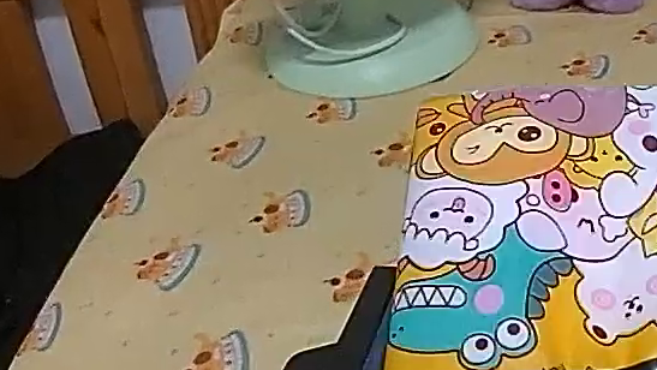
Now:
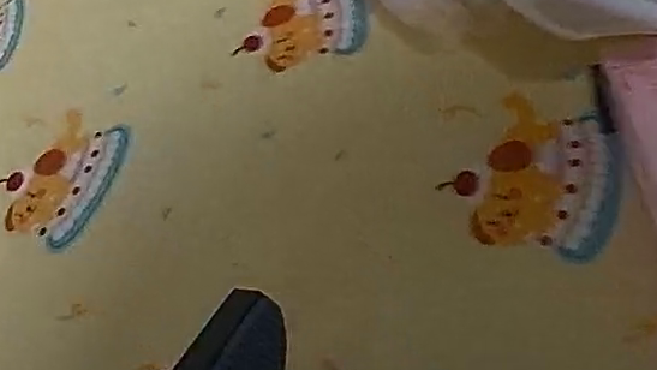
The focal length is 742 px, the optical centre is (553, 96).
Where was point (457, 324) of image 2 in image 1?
out of view
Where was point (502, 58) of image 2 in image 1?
out of view
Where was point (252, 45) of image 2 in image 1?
out of view
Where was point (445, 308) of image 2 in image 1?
out of view
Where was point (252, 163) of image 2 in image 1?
out of view
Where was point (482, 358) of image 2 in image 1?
out of view
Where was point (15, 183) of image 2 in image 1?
out of view
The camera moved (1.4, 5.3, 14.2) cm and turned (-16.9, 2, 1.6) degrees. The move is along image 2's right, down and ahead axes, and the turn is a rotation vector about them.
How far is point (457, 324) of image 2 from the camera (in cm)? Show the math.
Match in image 1: out of view, so can't triangulate
Depth by eye ≈ 13.0 cm
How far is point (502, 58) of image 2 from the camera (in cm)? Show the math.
Match in image 1: out of view, so can't triangulate
Depth by eye ≈ 17.8 cm
